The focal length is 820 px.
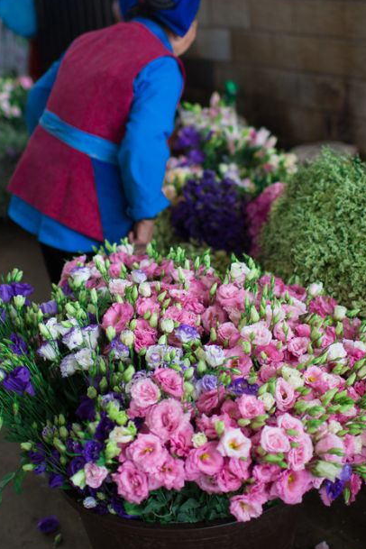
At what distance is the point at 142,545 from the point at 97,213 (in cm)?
154

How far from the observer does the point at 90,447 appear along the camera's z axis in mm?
1850

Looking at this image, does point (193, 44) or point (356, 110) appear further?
point (193, 44)

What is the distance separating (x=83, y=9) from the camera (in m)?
6.80

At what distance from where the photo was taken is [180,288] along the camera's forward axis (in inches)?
89.5

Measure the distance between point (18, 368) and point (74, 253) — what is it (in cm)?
140

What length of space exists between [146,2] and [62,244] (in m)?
1.02

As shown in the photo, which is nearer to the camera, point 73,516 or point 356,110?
point 73,516

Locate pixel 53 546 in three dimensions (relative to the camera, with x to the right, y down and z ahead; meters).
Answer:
(-0.43, 0.92, 2.76)

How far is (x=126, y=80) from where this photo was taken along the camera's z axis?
9.86 feet

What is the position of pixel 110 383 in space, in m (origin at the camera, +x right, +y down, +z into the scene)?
(-0.18, 0.27, 2.01)

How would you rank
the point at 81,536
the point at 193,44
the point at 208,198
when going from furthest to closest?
1. the point at 193,44
2. the point at 208,198
3. the point at 81,536

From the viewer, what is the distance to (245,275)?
232cm

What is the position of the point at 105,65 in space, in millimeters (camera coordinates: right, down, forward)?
(-289, -776, 3035)

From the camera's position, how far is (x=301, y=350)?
2.08 meters

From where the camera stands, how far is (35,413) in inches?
82.6

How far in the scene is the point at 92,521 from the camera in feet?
6.90

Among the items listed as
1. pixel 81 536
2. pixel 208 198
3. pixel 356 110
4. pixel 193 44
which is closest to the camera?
pixel 81 536

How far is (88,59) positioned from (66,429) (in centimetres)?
168

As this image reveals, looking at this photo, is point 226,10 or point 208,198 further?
point 226,10

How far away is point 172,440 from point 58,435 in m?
0.31

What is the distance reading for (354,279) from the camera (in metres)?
2.43

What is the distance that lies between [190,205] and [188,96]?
2.94m
